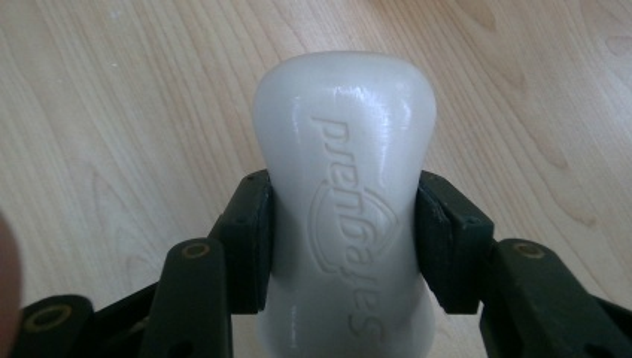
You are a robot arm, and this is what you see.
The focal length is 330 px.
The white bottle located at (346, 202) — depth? 7.3 cm
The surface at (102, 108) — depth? 16.8 cm
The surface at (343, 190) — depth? 7.3 cm
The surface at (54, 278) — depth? 16.4 cm
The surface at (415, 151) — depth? 8.0 cm
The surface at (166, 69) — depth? 16.9 cm
